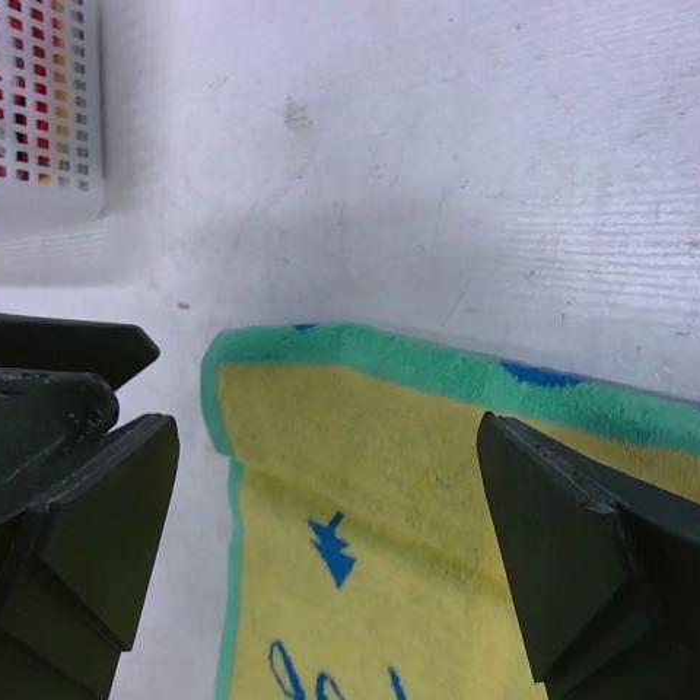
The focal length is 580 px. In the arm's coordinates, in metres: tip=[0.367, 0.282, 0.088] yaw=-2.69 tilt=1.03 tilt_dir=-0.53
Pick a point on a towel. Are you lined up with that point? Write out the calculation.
Towel: pixel (368, 591)
Spot straight below the gripper: (465, 390)
Gap right in the picture ~ -0.046 m
Gap up in the picture ~ -0.093 m
Picture right, in the arm's axes = (cos(yaw), sin(yaw)) = (cos(-2.69), sin(-2.69)) = (-0.900, -0.436)
Picture up, in the arm's axes = (-sin(yaw), cos(yaw)) = (0.436, -0.900)
Move = gap right * picture right + gap up * picture up = -0.046 * (-0.900, -0.436) + (-0.093) * (0.436, -0.900) = (0.001, 0.104) m
Target = tip + move = (0.367, 0.282) + (0.001, 0.104) = (0.368, 0.386) m
Length of the move = sqrt(0.001**2 + 0.104**2) = 0.104 m
Lined up (within 0.02 m)? 0.104 >= 0.02, so no
